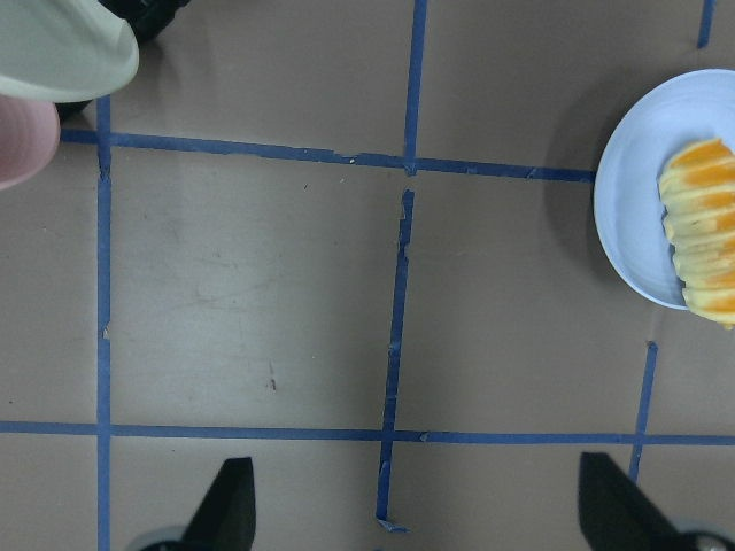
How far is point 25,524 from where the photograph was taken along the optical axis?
45.4 cm

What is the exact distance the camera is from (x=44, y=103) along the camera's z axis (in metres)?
0.371

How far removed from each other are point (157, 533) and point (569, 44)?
1.792 ft

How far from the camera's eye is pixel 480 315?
18.42 inches

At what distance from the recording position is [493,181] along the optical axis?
1.475 feet

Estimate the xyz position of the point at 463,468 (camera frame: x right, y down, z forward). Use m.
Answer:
(0.085, 0.176, 0.490)

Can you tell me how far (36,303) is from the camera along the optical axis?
1.395 ft

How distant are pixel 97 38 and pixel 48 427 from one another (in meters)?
0.311

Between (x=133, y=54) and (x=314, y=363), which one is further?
(x=314, y=363)

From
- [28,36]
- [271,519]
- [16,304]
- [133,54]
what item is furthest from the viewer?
[271,519]

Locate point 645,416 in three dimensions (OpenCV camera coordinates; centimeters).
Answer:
(26.0, 13.1, 50.2)

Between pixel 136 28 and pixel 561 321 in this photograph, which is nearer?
pixel 136 28

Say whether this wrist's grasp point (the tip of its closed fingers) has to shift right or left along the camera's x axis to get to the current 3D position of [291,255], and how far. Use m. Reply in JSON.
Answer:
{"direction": "left", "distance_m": 0.078}

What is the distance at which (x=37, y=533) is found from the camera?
45.6 cm

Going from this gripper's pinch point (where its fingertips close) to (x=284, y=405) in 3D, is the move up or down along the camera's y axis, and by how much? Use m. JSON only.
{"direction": "down", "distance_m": 0.054}

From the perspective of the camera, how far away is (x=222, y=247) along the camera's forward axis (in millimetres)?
434

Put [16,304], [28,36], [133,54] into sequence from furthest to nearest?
[16,304] → [133,54] → [28,36]

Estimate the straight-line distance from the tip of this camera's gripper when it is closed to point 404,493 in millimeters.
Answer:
357

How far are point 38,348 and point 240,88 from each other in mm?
265

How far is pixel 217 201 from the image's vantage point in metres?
0.428

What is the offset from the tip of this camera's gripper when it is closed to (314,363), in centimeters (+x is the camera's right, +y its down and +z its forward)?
(-6.1, 1.6, 29.8)

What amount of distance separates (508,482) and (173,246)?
0.366 meters

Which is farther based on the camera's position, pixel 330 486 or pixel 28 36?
pixel 330 486

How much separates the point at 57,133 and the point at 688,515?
0.647 meters

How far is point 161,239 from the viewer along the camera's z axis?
428 millimetres

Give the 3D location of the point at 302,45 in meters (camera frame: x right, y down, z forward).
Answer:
(-0.053, -0.181, 0.415)

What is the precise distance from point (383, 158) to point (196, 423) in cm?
27.3
